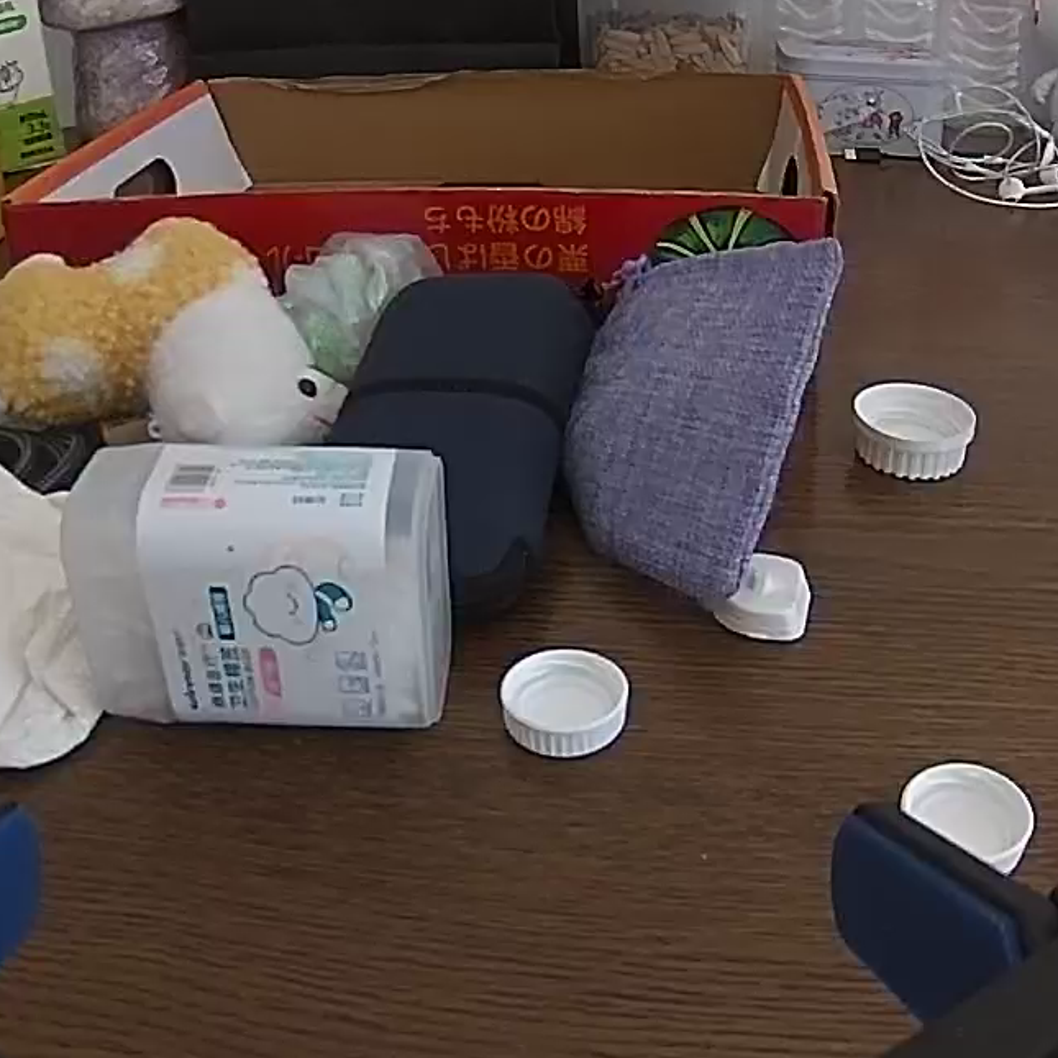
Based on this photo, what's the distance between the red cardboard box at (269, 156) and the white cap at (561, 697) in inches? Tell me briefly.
Close to 18.7 in.

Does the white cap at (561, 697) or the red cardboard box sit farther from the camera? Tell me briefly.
The red cardboard box, I'd say.

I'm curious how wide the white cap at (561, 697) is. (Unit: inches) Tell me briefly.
Looks like 1.2 in.

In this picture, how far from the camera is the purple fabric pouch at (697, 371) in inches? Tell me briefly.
About 12.9 in from the camera.

